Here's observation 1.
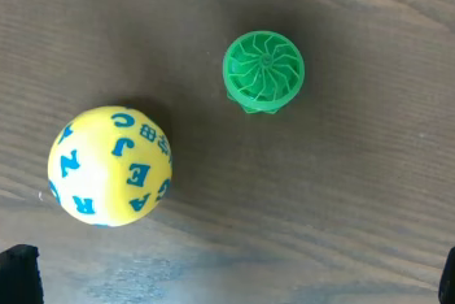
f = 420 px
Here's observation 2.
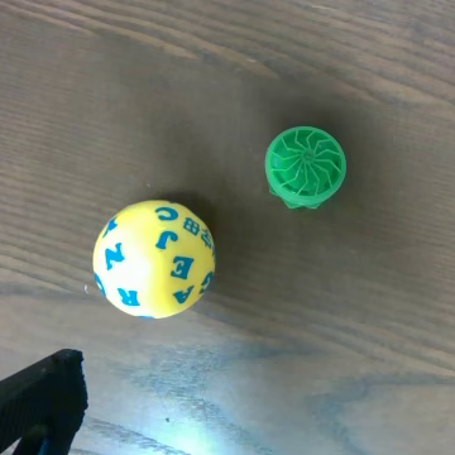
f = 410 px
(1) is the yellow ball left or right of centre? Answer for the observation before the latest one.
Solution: left
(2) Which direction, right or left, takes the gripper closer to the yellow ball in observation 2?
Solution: left
